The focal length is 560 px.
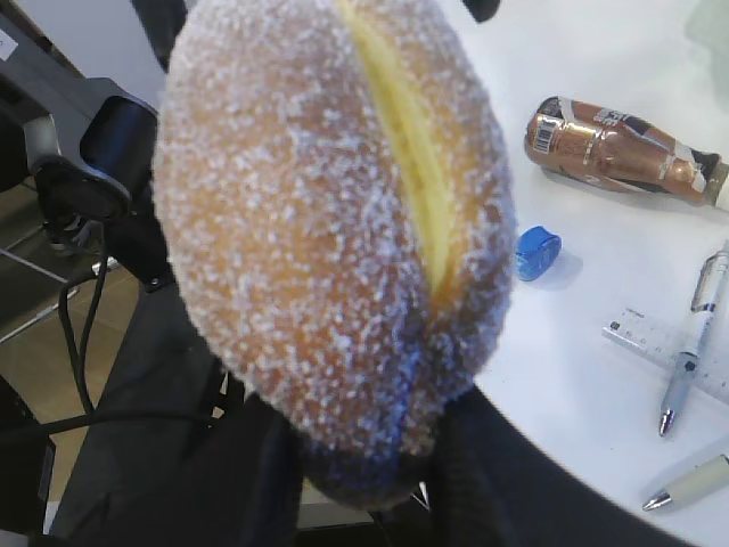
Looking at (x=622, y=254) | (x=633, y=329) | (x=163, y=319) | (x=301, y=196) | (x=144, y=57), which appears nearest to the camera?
(x=301, y=196)

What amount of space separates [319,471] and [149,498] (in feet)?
0.096

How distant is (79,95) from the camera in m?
0.443

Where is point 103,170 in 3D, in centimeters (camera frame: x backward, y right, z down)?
(-44.1, -20.7, -6.4)

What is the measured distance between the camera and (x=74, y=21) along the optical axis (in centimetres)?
113.4

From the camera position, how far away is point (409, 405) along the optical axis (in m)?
0.088

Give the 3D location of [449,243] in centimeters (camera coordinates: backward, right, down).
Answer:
(-8.4, 1.2, -0.1)

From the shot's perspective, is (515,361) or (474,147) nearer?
(474,147)

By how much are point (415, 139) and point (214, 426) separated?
488 millimetres

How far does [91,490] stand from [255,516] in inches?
20.82

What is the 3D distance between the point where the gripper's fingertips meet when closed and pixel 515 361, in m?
0.312

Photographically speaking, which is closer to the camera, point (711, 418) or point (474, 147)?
point (474, 147)

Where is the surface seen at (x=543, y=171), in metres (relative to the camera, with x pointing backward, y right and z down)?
(-0.498, 0.158, -0.072)

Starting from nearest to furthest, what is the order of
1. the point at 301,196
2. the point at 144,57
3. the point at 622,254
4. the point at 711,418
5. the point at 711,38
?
the point at 301,196 → the point at 711,418 → the point at 622,254 → the point at 711,38 → the point at 144,57

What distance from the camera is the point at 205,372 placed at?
0.520m

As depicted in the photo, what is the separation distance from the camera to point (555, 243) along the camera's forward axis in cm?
42.8

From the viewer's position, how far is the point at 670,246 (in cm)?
41.6

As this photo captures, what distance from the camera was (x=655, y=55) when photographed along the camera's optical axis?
52.8cm

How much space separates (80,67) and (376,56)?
1.321 metres

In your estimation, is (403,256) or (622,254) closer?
(403,256)

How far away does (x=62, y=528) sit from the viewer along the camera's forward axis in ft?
1.627

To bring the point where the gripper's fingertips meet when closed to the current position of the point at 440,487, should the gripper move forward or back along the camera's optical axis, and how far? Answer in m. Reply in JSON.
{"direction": "back", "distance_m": 0.023}

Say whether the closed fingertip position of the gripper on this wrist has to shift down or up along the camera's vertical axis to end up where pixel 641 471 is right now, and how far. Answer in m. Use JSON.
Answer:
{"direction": "down", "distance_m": 0.107}

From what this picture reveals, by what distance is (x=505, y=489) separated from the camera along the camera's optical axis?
71mm

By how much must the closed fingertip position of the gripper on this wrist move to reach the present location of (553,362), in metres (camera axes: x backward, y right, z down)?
(-0.277, 0.133, 0.053)

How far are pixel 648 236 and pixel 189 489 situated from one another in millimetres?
429

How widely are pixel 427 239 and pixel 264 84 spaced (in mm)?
33
